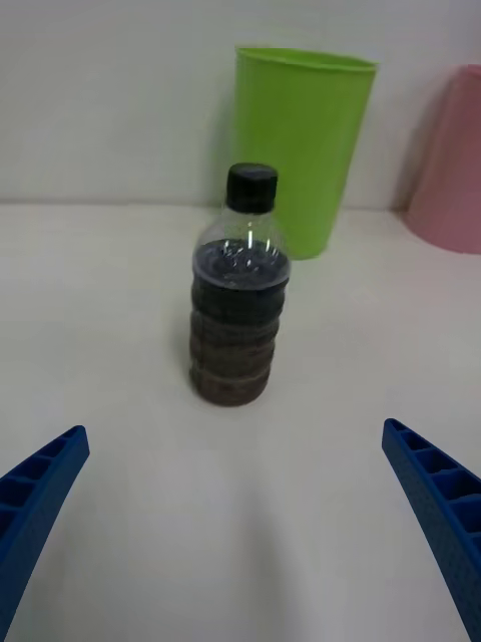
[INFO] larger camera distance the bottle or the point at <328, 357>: the point at <328, 357>
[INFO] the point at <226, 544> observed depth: 234 mm
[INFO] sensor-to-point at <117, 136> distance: 545 mm
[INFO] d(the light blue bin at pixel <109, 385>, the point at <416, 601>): light blue bin not visible
